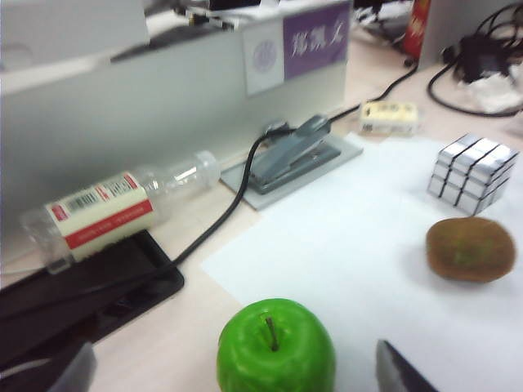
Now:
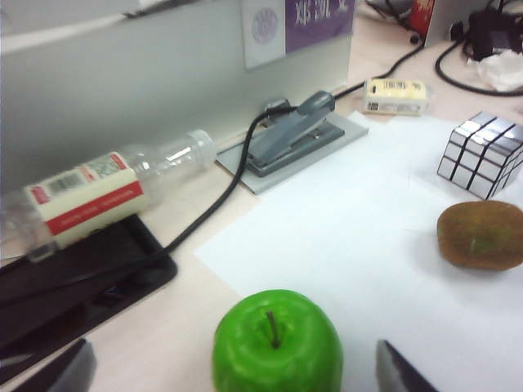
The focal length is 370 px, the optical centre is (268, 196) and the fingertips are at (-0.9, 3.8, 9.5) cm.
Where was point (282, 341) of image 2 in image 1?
[280, 344]
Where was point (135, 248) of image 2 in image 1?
[145, 261]
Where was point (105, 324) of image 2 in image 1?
[118, 331]
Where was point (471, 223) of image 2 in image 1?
[456, 238]
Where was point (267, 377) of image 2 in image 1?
[267, 376]
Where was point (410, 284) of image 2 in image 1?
[401, 294]
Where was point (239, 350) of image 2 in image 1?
[242, 352]
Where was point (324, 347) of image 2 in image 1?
[317, 350]
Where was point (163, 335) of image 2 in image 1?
[172, 340]
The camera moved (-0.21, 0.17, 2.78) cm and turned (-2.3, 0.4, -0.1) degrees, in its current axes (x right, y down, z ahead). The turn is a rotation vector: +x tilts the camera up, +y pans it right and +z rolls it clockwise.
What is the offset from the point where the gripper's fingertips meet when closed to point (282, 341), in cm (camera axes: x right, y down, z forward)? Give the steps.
Match in image 1: (280, 344)
Lens distortion: small
Without the rotation = (280, 344) rotated by (2.3, -0.4, 0.1) degrees = (277, 327)
Parallax in y = 327 - 341 = -14 px
Pixels from centre = 327 - 196 = 131 px
Depth = (focal length * move down - pixels from centre * move ahead) / parallax = (370 * 0.17 - 131 * 2.78) / (-14) = (62.9 - 364.18) / (-14) = -301.28 / (-14) = 21.5 cm
Right of the camera = (x - centre x) * depth / focal length = (282 - 268) * 21.5 / 370 = 0.8 cm
Down from the camera = (y - centre y) * depth / focal length = (341 - 196) * 21.5 / 370 = 8.4 cm
From the fingertips = (right, down, depth) - fingertips = (0.8, 8.4, 21.5) - (-0.9, 3.8, 9.5) = (1.7, 4.6, 12.0) cm
If I closed now, would that point be between the fingertips? no
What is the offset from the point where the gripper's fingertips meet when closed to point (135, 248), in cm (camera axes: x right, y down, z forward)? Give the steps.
Match in image 1: (145, 261)
Lens distortion: small
Without the rotation = (145, 261) rotated by (2.3, -0.4, 0.1) degrees = (143, 246)
Parallax in x = 143 - 135 = 8 px, too small to triangulate
Depth: about 34.0 cm
Right of the camera = (x - centre x) * depth / focal length = (135 - 268) * 34.0 / 370 = -12.2 cm
Down from the camera = (y - centre y) * depth / focal length = (248 - 196) * 34.0 / 370 = 4.8 cm
From the fingertips = (right, down, depth) - fingertips = (-12.2, 4.8, 34.0) - (-0.9, 3.8, 9.5) = (-11.3, 1.0, 24.5) cm
If I closed now, would that point be between the fingertips? no
